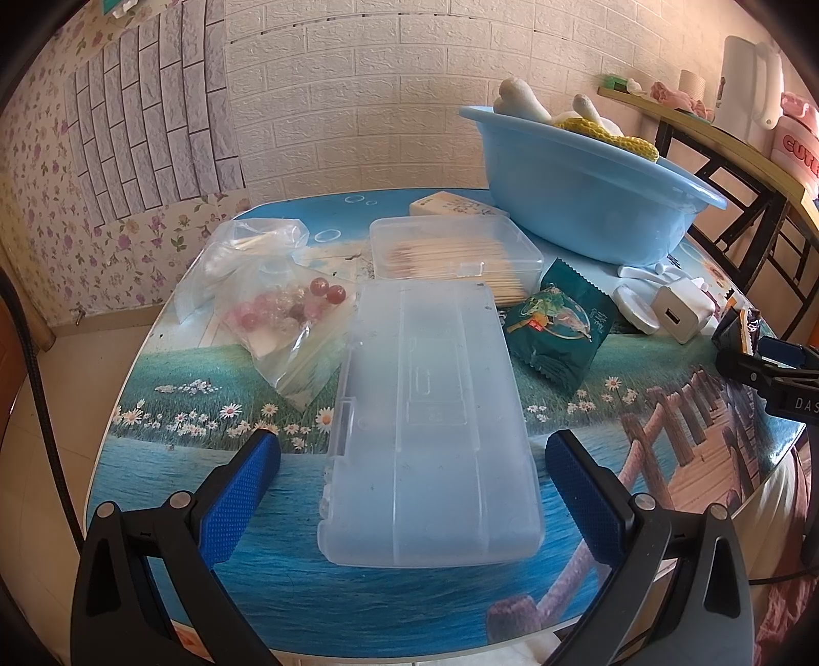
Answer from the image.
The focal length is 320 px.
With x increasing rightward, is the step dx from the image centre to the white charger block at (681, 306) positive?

yes

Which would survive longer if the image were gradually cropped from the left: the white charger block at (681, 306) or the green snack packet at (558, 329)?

the white charger block

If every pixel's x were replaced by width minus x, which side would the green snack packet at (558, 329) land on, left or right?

left

